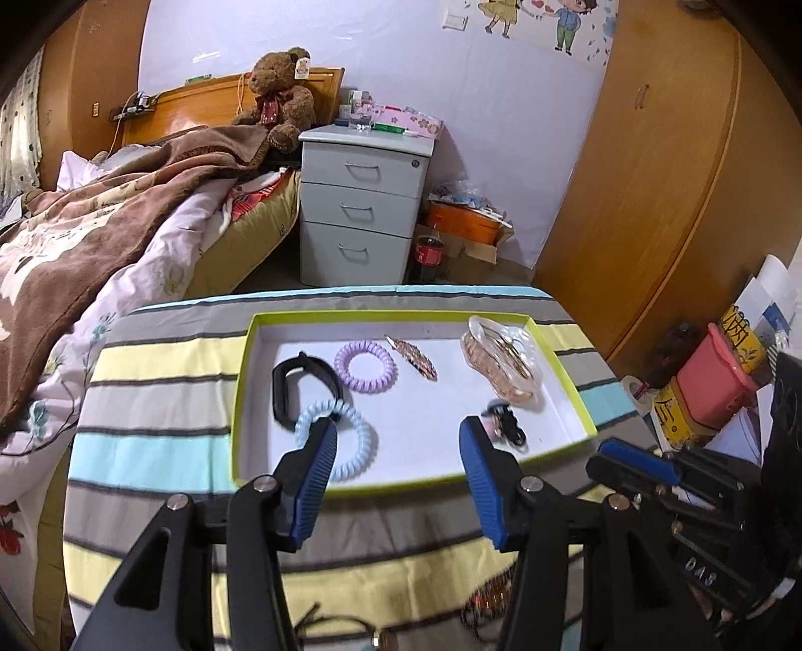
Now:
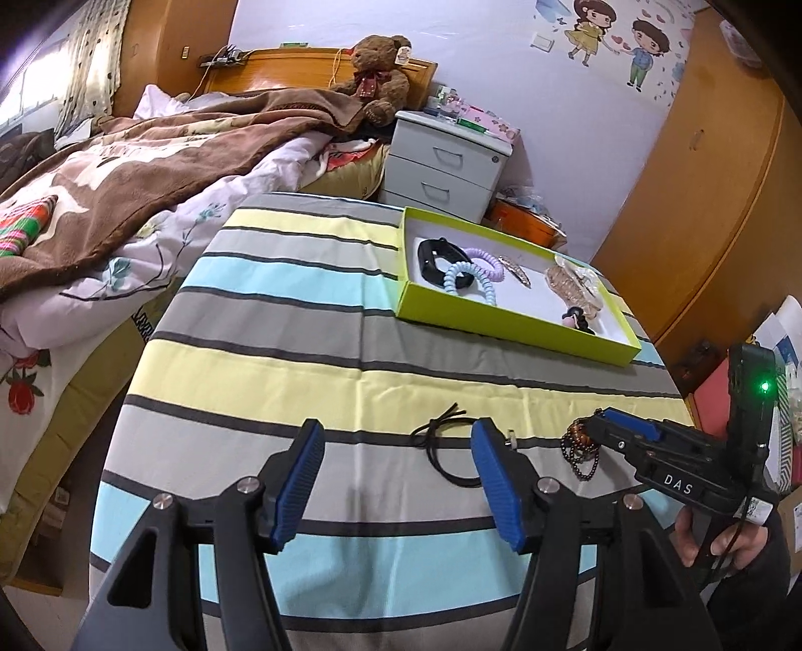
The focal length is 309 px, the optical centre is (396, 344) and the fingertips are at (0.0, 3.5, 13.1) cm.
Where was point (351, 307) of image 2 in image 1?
[199, 494]
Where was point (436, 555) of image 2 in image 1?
out of view
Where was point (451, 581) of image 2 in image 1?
out of view
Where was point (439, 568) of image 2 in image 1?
out of view
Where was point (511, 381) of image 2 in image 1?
[392, 555]
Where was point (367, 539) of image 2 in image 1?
out of view
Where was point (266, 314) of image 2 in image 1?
[130, 514]
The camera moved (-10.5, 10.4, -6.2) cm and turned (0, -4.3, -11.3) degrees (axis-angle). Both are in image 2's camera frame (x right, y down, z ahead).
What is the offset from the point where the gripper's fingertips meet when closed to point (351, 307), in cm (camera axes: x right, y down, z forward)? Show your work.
In image 1: (199, 494)
Lens distortion: too large to triangulate
Depth ≈ 23.3 cm
Right of the camera = (x − centre x) × depth / focal length = (351 − 396) × 23.3 / 309 = -3.4 cm
Down from the camera = (y − centre y) × depth / focal length = (307 − 344) × 23.3 / 309 = -2.8 cm
Offset = (right, down, depth) − fingertips = (-3.4, -2.8, 23.3) − (0.0, 3.5, 13.1) = (-3.4, -6.3, 10.2) cm
Would closing now pinch that exact spot? no
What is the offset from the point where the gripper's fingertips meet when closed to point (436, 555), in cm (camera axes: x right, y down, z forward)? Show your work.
In image 1: out of view, so can't triangulate
Depth ≈ 13.1 cm
Right of the camera ≈ 2.1 cm
Down from the camera ≈ 10.8 cm
Offset = (right, down, depth) − fingertips = (2.1, 10.8, 13.1) − (0.0, 3.5, 13.1) = (2.1, 7.3, 0.0) cm
Would closing now pinch that exact spot? no
